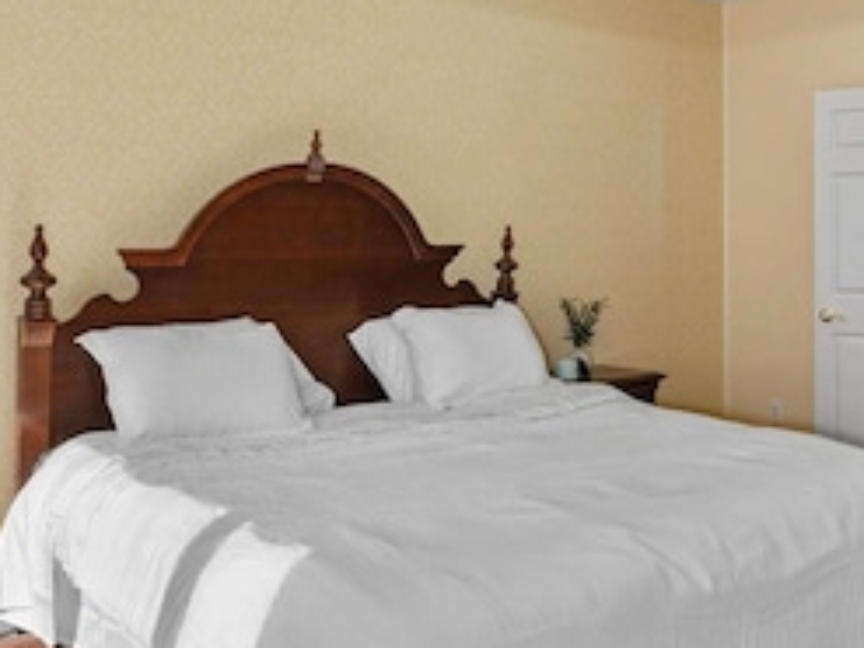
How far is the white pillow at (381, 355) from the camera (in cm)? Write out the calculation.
Edges: (363, 321), (414, 401)
Real size ≈ 37.0 cm
Apparent size = √((414 − 363)² + (401 − 321)²) = 95 px
Focal length ≈ 1060 px
Depth = focal length × real size ÷ apparent size = 1060 × 37.0 ÷ 95 = 412.8 cm
